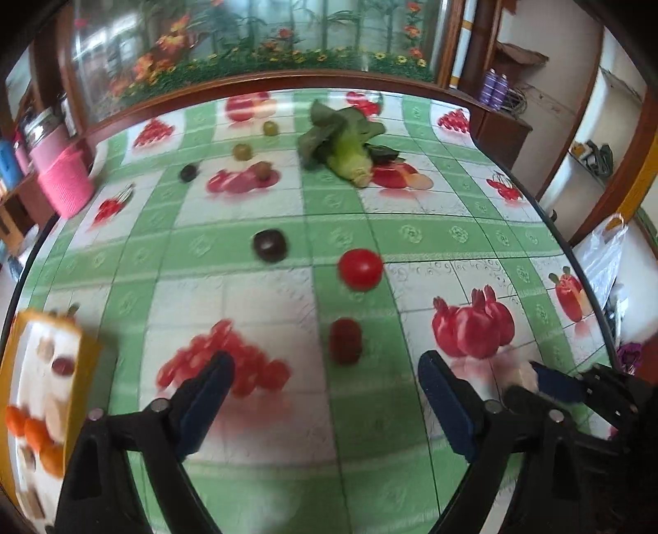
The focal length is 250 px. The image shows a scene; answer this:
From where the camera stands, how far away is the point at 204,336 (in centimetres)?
16.0

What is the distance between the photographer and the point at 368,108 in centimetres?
35.8

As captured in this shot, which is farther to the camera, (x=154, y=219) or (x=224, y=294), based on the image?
(x=154, y=219)

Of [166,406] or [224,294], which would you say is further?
[224,294]

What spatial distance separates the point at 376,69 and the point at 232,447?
1.31 m

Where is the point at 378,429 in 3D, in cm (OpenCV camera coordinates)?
(3.3, 9.0, 13.4)

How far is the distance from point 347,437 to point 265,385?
0.197ft

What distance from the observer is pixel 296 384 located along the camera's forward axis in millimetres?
148

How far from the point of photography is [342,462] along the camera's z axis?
0.12 m

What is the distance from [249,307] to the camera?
0.574ft

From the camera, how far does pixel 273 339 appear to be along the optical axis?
16.3 cm

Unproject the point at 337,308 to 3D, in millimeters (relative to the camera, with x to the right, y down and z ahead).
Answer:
(9, 18, 179)

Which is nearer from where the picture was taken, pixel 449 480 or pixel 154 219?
pixel 449 480

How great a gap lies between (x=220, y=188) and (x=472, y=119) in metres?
1.30

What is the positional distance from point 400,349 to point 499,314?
0.341 feet

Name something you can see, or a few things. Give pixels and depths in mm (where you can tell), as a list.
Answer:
- dark round fruit (269,245): 185 mm
- pink basket (66,185)
- leafy green vegetable (348,143): 243 mm
- yellow-rimmed tray (88,369)
- red tomato (361,269): 171 mm
- dark red oblong fruit (345,339): 150 mm

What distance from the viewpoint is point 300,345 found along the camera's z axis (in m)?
0.16

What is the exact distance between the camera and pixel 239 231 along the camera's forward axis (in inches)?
8.49
